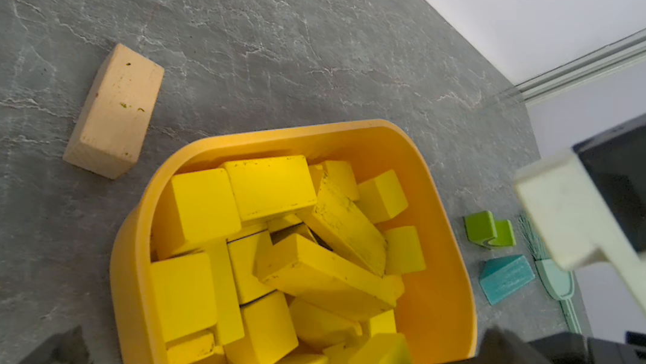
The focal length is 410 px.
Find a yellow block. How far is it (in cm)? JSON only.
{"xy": [195, 215], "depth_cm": 18.1}
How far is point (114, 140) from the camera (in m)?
0.20
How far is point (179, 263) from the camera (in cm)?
18.1
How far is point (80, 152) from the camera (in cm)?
20.2
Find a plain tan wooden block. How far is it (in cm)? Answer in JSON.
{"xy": [106, 139], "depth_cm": 20.1}
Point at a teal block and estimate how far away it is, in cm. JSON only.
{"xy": [508, 273], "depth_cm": 44.1}
